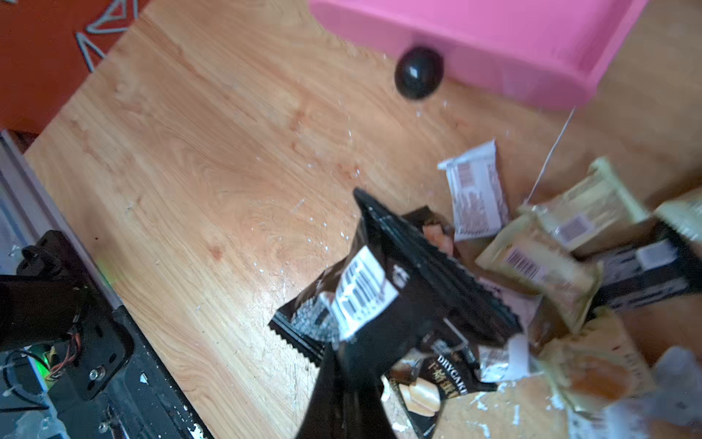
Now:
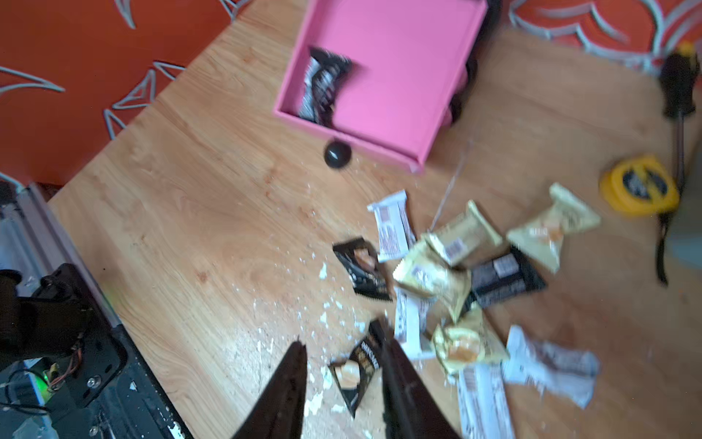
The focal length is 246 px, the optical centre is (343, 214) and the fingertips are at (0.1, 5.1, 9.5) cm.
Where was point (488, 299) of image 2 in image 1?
[626, 302]
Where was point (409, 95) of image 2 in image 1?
out of view
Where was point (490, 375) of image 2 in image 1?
[628, 409]
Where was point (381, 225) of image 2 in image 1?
[460, 190]
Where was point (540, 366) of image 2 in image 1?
out of view
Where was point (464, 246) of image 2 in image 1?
[591, 224]
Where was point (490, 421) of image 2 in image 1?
out of view
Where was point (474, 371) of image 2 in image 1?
[608, 406]
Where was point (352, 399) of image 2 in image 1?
[427, 430]
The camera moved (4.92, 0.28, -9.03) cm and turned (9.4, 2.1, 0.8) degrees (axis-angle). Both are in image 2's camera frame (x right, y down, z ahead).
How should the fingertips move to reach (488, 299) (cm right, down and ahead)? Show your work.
Same point in image 1: (626, 302)
Lens distortion: small
Corrected for the turn = (626, 302) rotated by (-9.4, -2.1, -0.8) degrees = (627, 342)
Parallax in x = 627 - 488 = 139 px
Pixels from centre = 627 - 343 = 284 px
Depth = (focal length × move right - pixels from centre × move ahead) / parallax = (246 × 4.92 - 284 × (-9.03)) / 139 = (1210.32 - (-2564.52)) / 139 = 3774.84 / 139 = 27.2 cm
Right of the camera ≈ 16.1 cm
Down from the camera ≈ 8.7 cm
From the fingertips = (right, down, depth) - fingertips = (16.1, 8.7, 27.2) - (0.1, 5.1, 9.5) = (16.0, 3.6, 17.7) cm
Would closing now pinch that exact spot? no
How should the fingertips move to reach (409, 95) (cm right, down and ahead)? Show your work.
Same point in image 1: out of view, so can't triangulate
Depth ≈ 25.5 cm
Right of the camera ≈ 6.8 cm
Down from the camera ≈ -11.5 cm
From the fingertips = (right, down, depth) - fingertips = (6.8, -11.5, 25.5) - (0.1, 5.1, 9.5) = (6.7, -16.6, 16.0) cm
Would closing now pinch that exact spot? no
